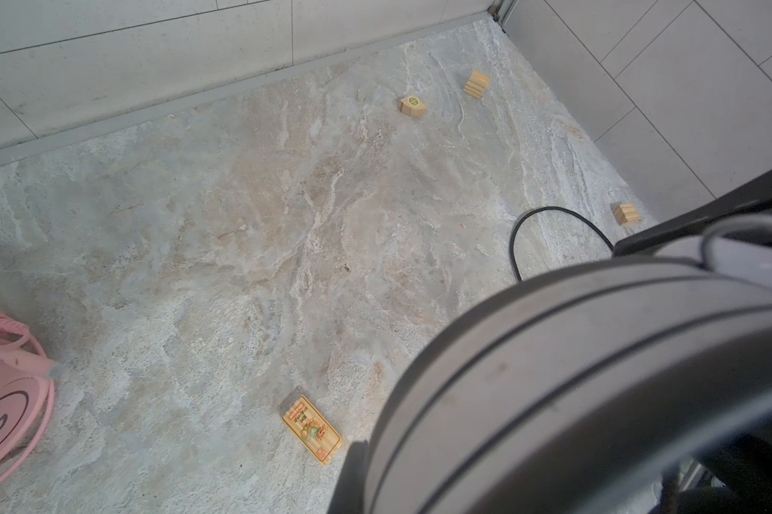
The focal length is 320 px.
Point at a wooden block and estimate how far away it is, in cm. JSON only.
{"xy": [304, 419], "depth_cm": 31.0}
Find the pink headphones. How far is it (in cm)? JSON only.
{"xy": [1, 372], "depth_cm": 22.1}
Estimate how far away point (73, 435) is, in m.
0.28
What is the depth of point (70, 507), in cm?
26.2
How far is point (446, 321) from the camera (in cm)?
39.2
